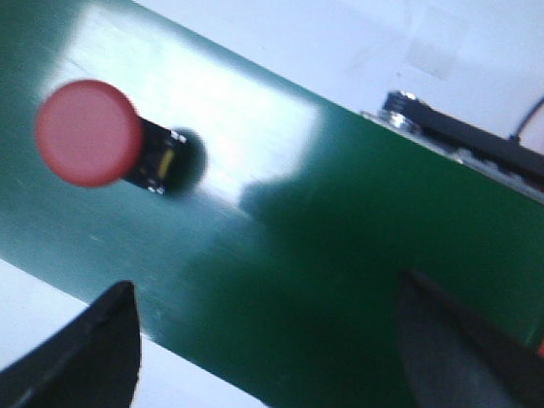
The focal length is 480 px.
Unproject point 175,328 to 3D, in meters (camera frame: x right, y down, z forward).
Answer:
(-0.048, 0.062, 0.239)

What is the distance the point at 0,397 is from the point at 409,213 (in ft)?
0.652

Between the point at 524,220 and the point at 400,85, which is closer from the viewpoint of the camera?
the point at 524,220

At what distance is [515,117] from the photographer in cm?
30.2

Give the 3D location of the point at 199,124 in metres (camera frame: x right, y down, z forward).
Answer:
(-0.036, -0.039, 0.236)

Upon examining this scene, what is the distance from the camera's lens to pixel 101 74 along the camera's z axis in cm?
23.6

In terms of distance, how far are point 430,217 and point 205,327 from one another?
12.3 cm

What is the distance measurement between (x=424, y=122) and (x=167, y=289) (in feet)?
0.523

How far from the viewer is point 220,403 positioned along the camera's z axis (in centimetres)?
31.2

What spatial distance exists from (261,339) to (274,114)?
4.38 inches

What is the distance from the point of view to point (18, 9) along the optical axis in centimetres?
23.6

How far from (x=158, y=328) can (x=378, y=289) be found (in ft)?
0.360

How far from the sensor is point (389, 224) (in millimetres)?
236

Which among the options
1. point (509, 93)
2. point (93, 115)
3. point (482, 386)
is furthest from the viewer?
point (509, 93)

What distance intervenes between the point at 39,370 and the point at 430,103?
11.02 inches

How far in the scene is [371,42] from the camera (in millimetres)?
304

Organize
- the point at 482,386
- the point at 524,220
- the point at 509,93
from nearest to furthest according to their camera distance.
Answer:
the point at 482,386 → the point at 524,220 → the point at 509,93

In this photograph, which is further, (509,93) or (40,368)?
(509,93)

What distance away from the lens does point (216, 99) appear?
236 millimetres

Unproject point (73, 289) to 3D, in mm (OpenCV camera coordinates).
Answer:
(-99, 43, 240)

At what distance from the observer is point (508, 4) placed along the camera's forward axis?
30.4 cm

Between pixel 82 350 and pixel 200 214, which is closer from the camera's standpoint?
pixel 82 350

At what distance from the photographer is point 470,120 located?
30.3 centimetres
